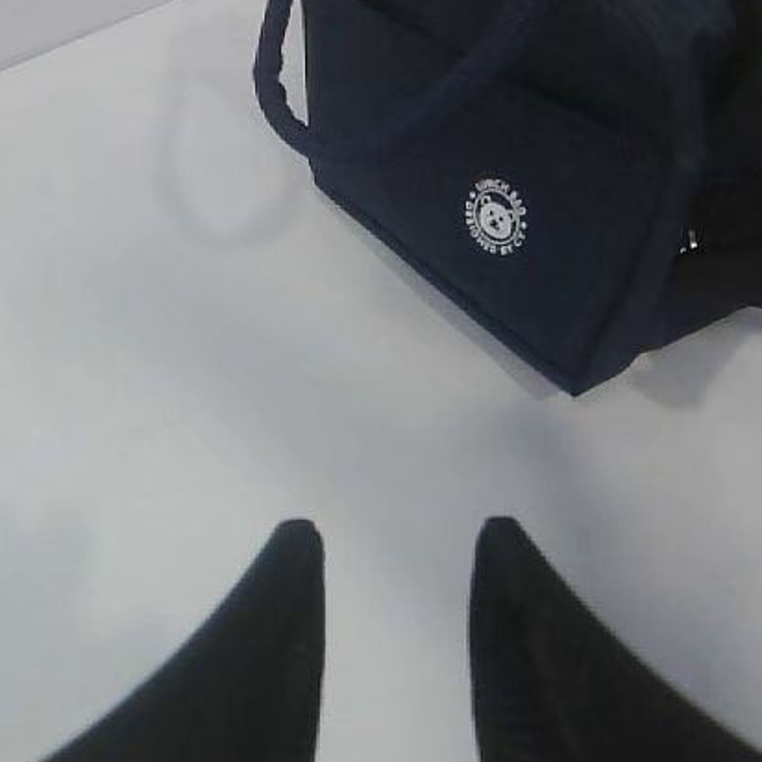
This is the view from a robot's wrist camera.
Question: How far the fingers are from the bag at column 531, row 132 in cm? Return JSON.
Answer: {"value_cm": 24.8}

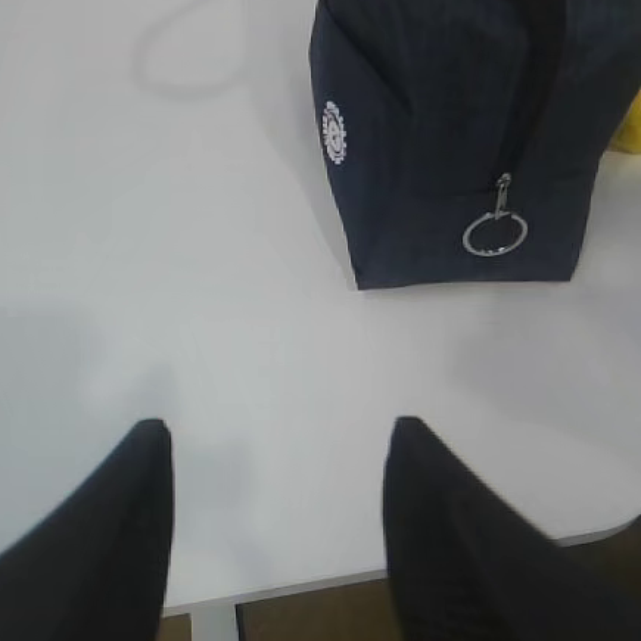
Question: How far the fingers are from the lunch bag at column 470, row 96 in cm? Return JSON.
Answer: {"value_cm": 22.8}

